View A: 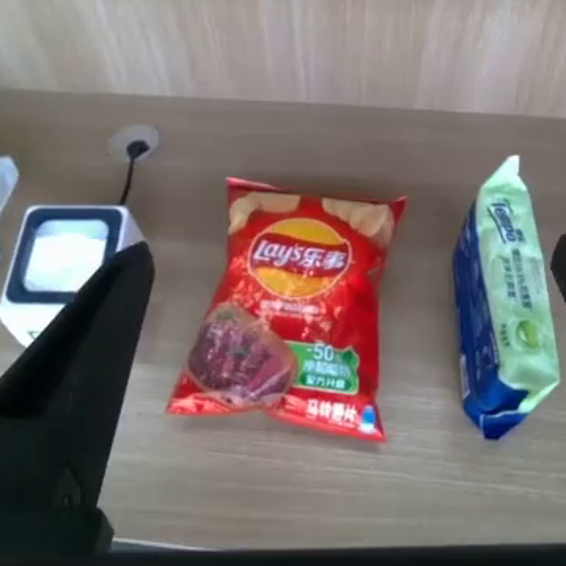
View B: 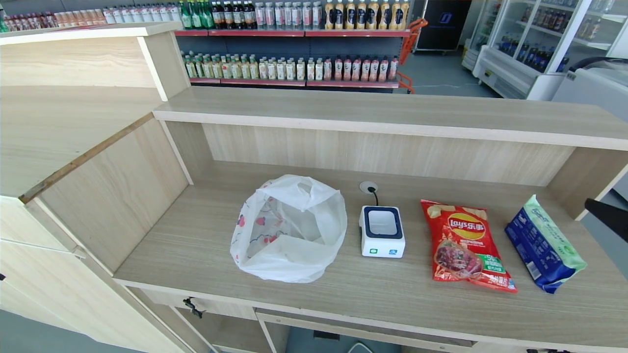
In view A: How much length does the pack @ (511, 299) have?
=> Lengthwise, the pack @ (511, 299) comes in at around 0.206 m.
